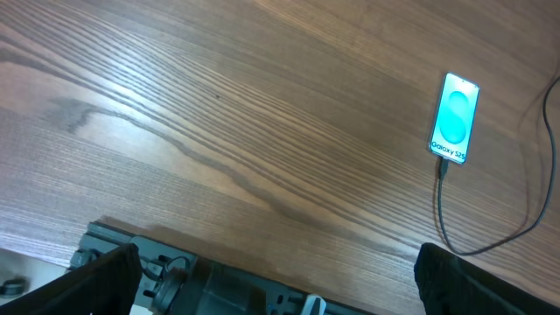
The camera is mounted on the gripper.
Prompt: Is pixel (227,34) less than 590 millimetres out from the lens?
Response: yes

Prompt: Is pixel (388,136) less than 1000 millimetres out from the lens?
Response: yes

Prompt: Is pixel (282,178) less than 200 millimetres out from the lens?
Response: no

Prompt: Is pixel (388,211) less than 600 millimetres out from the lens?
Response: yes

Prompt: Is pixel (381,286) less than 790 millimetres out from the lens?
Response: yes

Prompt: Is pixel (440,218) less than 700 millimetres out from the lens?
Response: yes

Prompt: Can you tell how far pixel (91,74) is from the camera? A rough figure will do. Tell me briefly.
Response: 357 millimetres from the camera.

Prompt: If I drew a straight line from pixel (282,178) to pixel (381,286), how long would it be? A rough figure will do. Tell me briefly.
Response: Straight line: 213 millimetres.

